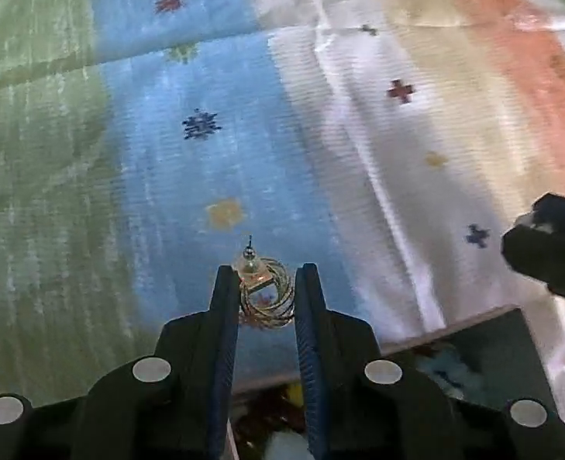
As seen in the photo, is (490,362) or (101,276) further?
(101,276)

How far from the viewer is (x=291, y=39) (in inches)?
12.49

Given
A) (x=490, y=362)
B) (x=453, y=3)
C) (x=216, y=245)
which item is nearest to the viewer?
(x=490, y=362)

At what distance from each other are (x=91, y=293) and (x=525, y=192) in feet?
0.93

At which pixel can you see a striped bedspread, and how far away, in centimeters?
[118, 88], 28.2 centimeters

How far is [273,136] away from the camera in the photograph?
28.6cm

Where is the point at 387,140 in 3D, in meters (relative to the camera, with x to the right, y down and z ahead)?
(0.068, -0.056, 0.298)

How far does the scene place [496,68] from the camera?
1.143ft

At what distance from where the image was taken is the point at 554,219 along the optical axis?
0.500ft

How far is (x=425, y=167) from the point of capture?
0.968ft

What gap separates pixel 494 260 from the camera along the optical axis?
0.898 ft

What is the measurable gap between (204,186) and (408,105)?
5.94 inches

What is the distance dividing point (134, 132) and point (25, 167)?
0.07 m

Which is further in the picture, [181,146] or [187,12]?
[187,12]

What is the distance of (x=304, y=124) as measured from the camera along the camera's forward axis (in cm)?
29.2

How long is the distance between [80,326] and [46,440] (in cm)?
16.7

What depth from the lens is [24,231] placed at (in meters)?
0.23

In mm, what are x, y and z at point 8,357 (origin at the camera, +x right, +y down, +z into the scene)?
(-133, 67, 203)
